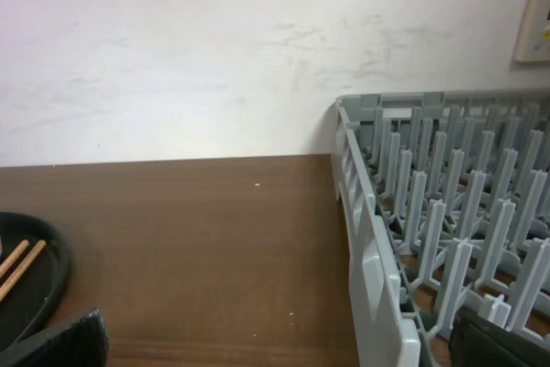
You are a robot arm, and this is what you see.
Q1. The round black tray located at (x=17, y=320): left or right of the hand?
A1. Easy: left.

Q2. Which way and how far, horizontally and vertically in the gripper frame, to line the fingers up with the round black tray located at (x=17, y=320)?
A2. Move the gripper 23.5 centimeters left and 16.5 centimeters down.

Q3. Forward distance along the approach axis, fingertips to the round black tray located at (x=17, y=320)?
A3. Roughly 17.2 centimeters.

